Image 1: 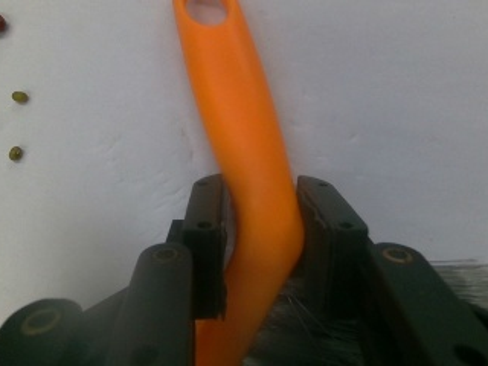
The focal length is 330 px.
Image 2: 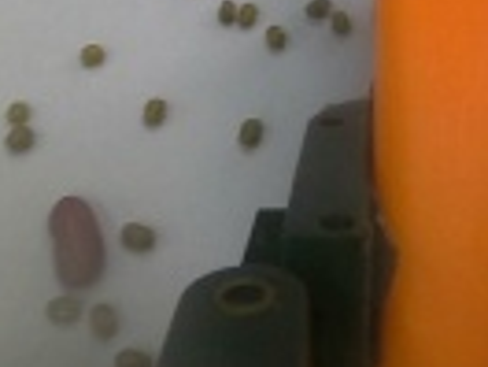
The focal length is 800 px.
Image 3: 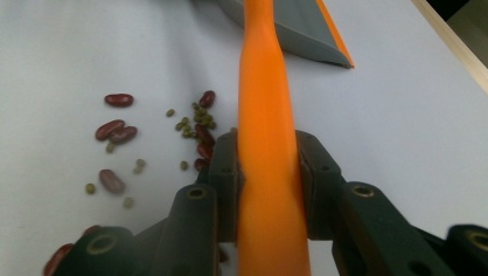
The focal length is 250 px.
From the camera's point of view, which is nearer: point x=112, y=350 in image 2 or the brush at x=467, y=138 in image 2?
The brush at x=467, y=138 in image 2
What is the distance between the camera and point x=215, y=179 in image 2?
~15.5 cm
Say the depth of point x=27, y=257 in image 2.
~14.9 cm
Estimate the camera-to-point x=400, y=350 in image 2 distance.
~7.8 cm
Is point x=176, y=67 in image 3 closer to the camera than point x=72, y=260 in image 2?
No
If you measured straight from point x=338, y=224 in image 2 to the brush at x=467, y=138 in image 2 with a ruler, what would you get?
~1.7 cm
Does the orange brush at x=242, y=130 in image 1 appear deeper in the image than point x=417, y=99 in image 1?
No
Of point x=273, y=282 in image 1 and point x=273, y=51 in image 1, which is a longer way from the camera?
Point x=273, y=51 in image 1
